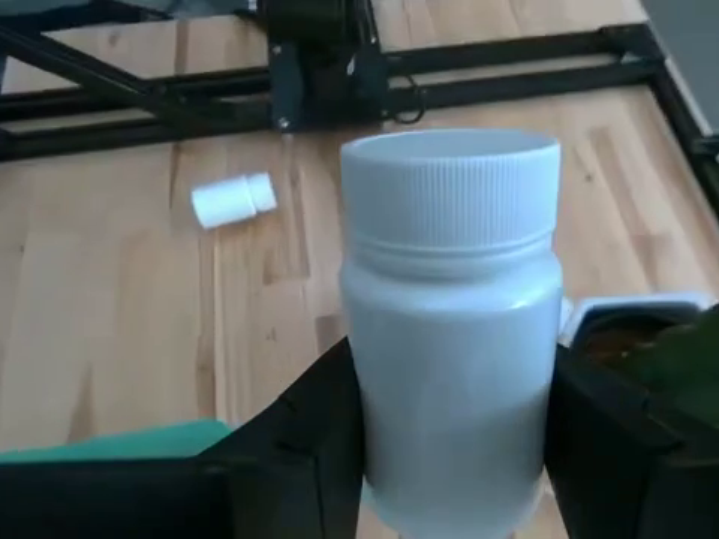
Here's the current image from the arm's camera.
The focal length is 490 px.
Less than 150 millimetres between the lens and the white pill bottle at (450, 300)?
yes
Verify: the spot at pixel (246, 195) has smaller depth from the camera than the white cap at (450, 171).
no
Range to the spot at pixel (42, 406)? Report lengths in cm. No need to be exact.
about 42 centimetres
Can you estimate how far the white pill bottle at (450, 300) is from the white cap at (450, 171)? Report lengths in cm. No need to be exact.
about 2 centimetres
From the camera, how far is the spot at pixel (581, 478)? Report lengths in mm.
about 75 millimetres
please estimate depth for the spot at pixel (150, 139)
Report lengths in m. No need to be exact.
about 0.53 metres
